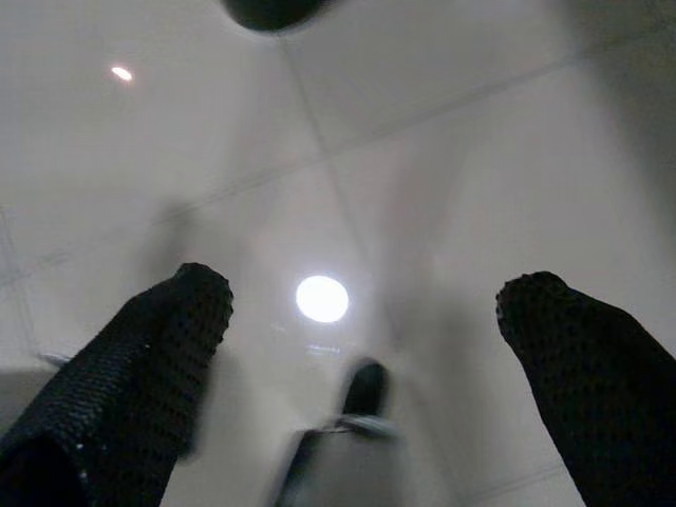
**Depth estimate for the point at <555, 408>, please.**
0.081 m

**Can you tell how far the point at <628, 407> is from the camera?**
0.063 m

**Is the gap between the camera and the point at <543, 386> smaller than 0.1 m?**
yes

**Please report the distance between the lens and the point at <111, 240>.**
0.677 m

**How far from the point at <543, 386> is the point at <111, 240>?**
0.716 m

